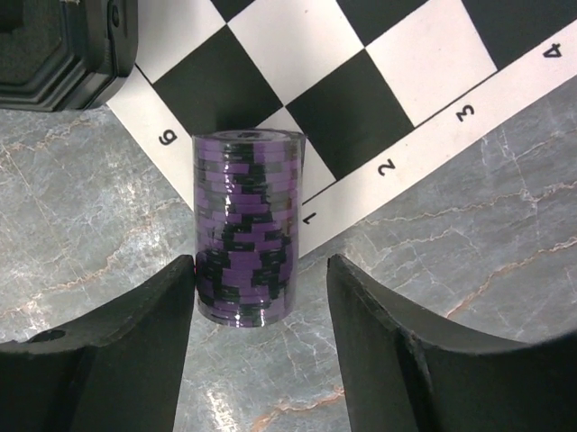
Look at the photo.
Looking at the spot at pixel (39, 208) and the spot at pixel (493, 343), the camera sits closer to the spot at pixel (493, 343).
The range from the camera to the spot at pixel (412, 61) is 15 centimeters.
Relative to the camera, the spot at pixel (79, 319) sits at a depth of 8 centimeters.
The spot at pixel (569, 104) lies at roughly 16 centimeters from the camera.
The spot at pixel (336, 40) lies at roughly 15 centimeters from the camera.
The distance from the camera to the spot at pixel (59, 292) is 18 centimeters.
